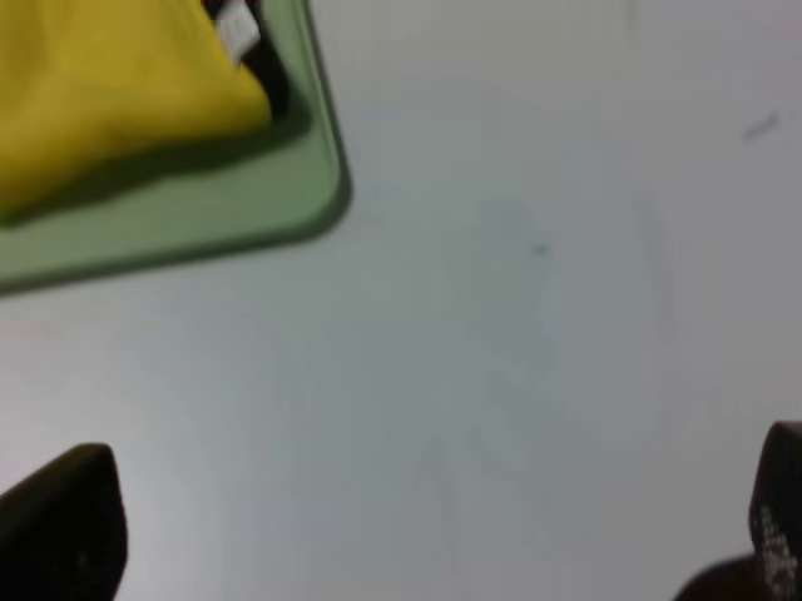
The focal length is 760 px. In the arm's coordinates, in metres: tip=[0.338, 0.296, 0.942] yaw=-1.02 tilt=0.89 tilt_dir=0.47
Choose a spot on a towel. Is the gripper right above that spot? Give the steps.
Towel: at (113, 94)
Where the gripper would land: below the picture
Error right in the picture ≈ -0.133 m
Error up in the picture ≈ 0.245 m
Picture right, in the arm's axes = (cos(yaw), sin(yaw)) = (cos(-1.02), sin(-1.02)) = (0.523, -0.852)
Picture up, in the arm's axes = (-sin(yaw), cos(yaw)) = (0.852, 0.523)
Move = error right × picture right + error up × picture up = -0.133 × (0.523, -0.852) + 0.245 × (0.852, 0.523) = (0.139, 0.241) m
Goal = tip + move = (0.338, 0.296) + (0.139, 0.241) = (0.477, 0.537) m
Distance to move = √(0.139² + 0.241²) = 0.278 m
Lined up (within 0.02 m)? 0.278 ≥ 0.02, so no
